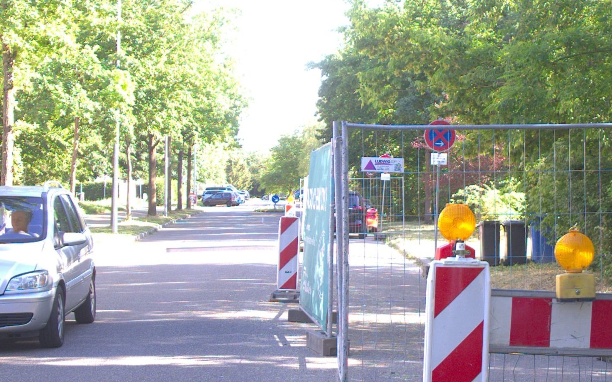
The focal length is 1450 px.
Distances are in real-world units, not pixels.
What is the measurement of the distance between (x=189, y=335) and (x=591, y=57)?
17.4 feet

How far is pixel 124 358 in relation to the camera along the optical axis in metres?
13.3

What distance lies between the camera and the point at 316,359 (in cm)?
1332

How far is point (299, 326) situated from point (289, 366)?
3.67 metres

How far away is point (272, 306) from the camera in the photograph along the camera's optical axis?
62.6ft

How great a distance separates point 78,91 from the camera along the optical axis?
1826 inches

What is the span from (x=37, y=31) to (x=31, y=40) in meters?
0.63

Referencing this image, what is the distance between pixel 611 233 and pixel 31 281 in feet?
30.1

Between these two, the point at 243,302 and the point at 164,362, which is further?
the point at 243,302

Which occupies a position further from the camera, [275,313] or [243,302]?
[243,302]

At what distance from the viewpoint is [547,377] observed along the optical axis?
1232cm

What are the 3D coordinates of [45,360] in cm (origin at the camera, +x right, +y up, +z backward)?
(-239, -155, -1332)

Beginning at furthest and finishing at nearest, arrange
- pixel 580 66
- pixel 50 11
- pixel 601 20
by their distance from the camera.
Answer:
pixel 50 11
pixel 601 20
pixel 580 66

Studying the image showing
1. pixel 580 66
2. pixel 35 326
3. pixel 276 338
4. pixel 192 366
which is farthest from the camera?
pixel 580 66

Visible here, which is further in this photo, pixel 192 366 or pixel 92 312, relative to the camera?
pixel 92 312

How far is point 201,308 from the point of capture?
19.0 m

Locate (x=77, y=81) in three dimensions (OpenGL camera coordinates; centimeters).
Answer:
(-703, 336, -4474)

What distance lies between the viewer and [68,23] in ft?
118

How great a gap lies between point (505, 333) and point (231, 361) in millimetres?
6198

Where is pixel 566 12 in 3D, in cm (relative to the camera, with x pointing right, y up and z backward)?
(330, 226, -1844)

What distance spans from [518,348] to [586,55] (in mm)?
11608

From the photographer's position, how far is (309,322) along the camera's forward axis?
55.3ft

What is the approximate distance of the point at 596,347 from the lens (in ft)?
23.1
